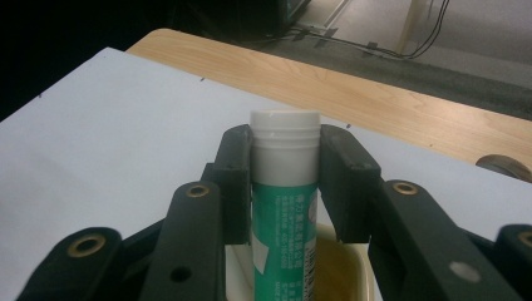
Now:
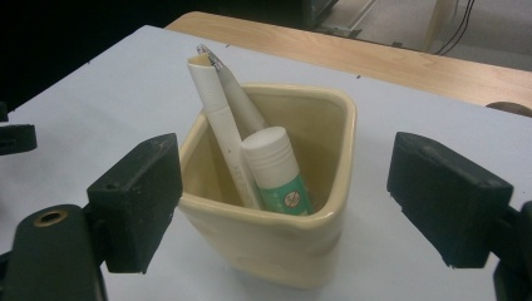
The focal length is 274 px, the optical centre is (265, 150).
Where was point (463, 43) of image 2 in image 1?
[436, 44]
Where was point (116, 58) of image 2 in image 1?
[72, 90]
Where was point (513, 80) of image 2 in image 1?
[504, 128]
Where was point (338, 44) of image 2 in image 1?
[322, 77]
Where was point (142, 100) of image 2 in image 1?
[105, 150]
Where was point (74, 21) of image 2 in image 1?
[22, 31]
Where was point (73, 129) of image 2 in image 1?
[21, 189]
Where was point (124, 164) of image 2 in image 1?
on the gripper
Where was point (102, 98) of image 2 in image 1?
[57, 145]
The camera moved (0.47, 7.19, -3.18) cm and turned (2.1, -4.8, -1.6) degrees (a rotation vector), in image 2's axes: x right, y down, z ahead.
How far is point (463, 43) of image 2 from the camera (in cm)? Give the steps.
Match in image 1: (436, 44)
Lens distortion: small
With the camera's turn undone = (436, 44) rotated by (-2.1, 4.8, 1.6) degrees = (470, 55)
Shift in y = 55 - 43 = 12 px
Pixels from centre = 55 - 150 = -95 px
Depth = (focal length · move down - pixels from centre · move ahead) / shift = (274 · 7.19 - (-95) · (-3.18)) / 12 = (1970.06 - 302.1) / 12 = 1667.96 / 12 = 139.0 cm
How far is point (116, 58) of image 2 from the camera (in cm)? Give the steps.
Match in image 1: (72, 90)
Lens distortion: small
With the camera's turn undone = (72, 90) rotated by (-2.1, 4.8, 1.6) degrees = (107, 99)
Shift in y = 99 - 58 = 41 px
Pixels from centre = 99 - 150 = -51 px
Depth = (focal length · move down - pixels from centre · move ahead) / shift = (274 · 7.19 - (-51) · (-3.18)) / 41 = (1970.06 - 162.18) / 41 = 1807.88 / 41 = 44.1 cm
